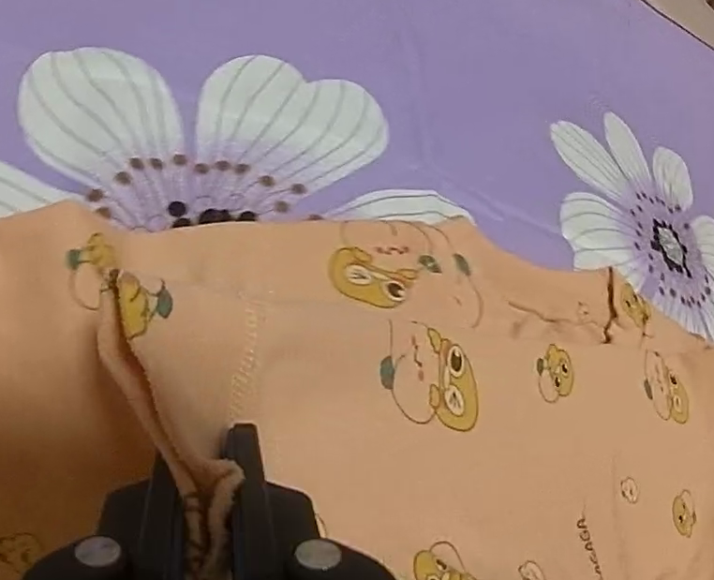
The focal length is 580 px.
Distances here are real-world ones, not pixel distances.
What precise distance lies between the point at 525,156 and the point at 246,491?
295 mm

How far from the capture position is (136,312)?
0.459ft

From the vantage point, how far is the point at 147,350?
0.136 meters

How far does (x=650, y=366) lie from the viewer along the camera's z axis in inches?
11.24

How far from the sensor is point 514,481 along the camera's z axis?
0.203m

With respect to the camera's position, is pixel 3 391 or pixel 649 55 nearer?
pixel 3 391

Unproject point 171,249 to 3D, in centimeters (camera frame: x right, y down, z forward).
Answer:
(-6.3, -1.4, 18.9)

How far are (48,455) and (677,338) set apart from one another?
1.103 feet

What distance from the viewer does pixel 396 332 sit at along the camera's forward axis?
0.208 m

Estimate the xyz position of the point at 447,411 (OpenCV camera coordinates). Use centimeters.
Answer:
(3.3, 4.2, 19.9)

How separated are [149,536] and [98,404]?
0.083 metres

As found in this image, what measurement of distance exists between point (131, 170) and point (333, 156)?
92 millimetres

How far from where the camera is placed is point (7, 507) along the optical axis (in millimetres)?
127

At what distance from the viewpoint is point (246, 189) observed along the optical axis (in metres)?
0.223

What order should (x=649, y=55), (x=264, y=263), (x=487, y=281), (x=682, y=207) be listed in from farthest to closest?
(x=649, y=55), (x=682, y=207), (x=487, y=281), (x=264, y=263)

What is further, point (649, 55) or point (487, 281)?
point (649, 55)

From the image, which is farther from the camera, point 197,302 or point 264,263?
point 264,263

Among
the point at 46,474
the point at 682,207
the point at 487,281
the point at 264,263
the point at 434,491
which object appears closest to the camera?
the point at 46,474

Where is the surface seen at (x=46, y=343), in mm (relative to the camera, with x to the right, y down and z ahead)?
(-88, 16, 147)

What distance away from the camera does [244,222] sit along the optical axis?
0.680ft

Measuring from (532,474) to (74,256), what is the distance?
0.594ft

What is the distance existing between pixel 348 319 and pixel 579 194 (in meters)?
0.219

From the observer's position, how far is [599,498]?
22.3cm
